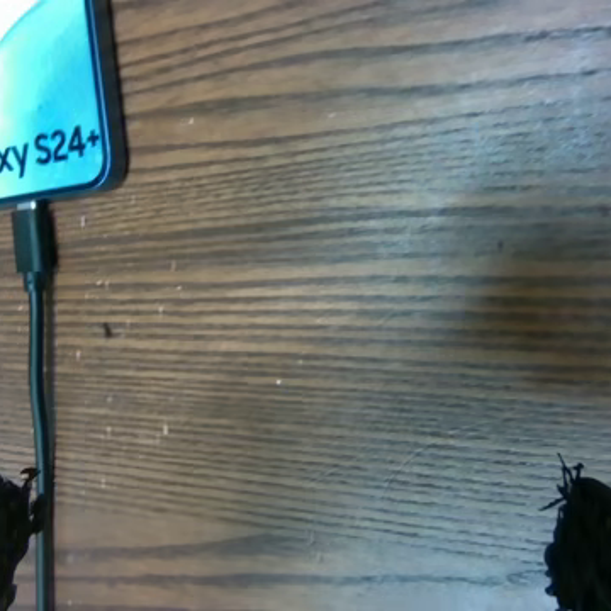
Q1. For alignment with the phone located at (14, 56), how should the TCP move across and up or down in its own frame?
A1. Shift 3.4 inches left and 2.8 inches up.

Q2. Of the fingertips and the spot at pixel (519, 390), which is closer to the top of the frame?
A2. The spot at pixel (519, 390) is nearer the top of the frame than the fingertips.

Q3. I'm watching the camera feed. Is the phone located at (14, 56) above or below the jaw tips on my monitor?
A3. In the photo, the phone located at (14, 56) is above the jaw tips.

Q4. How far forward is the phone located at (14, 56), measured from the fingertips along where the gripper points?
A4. About 4.2 inches, forward only.

